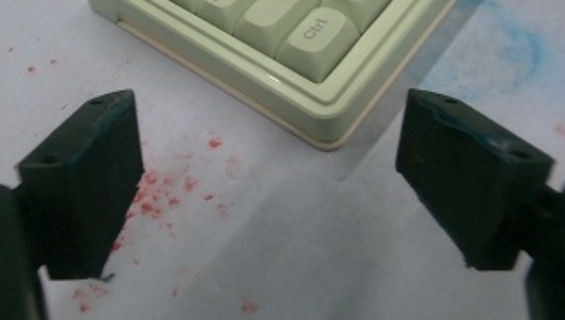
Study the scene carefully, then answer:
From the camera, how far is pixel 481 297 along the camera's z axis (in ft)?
0.357

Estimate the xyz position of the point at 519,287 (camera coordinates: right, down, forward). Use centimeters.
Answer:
(6.3, 3.4, 10.8)

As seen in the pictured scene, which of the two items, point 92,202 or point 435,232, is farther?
point 435,232

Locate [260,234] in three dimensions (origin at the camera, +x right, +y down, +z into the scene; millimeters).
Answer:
(-7, 24, 125)

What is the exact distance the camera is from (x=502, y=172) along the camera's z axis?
76 mm

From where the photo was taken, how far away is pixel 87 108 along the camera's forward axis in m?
0.090

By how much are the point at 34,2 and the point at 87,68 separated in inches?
2.80

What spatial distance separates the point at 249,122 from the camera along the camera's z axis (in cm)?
14.3

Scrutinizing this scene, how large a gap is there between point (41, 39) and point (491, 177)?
20.6 centimetres

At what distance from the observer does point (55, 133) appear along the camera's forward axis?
0.078 metres

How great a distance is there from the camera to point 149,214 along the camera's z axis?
0.440 feet

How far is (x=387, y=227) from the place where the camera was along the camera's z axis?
0.120 m

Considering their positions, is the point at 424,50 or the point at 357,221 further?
the point at 424,50

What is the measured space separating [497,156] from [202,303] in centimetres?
9.0

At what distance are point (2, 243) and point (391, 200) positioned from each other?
102 mm

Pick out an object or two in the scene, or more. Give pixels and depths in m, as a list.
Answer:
- pale green plastic keyboard (292, 25): 0.125 m

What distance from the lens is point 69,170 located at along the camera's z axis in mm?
69

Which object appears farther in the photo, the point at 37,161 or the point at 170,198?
the point at 170,198
